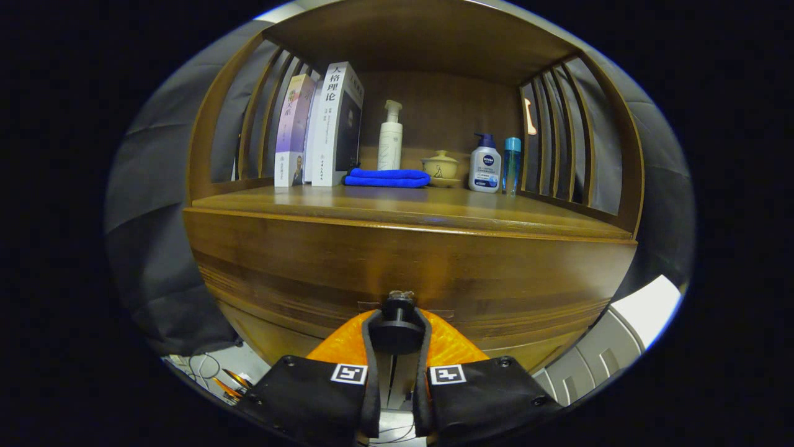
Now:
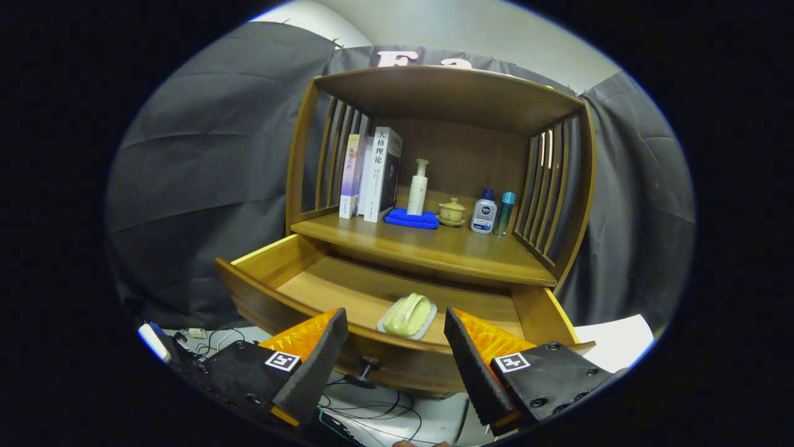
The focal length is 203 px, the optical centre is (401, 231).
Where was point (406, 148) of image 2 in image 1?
[369, 101]
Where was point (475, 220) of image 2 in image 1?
[476, 174]
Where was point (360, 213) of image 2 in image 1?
[306, 180]
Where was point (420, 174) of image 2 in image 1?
[392, 120]
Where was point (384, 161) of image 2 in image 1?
[339, 100]
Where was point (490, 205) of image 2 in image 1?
[492, 154]
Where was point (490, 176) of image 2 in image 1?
[480, 127]
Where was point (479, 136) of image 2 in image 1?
[459, 84]
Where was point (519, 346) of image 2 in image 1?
on the gripper
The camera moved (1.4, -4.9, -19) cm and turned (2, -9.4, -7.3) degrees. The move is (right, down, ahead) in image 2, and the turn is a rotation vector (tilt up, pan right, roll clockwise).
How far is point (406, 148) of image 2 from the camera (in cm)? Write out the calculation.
In image 1: (369, 101)
Lens distortion: too large to triangulate
Estimated depth: about 60.6 cm
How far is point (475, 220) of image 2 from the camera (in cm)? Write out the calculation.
In image 1: (476, 174)
Lens distortion: too large to triangulate
Estimated depth: about 52.4 cm
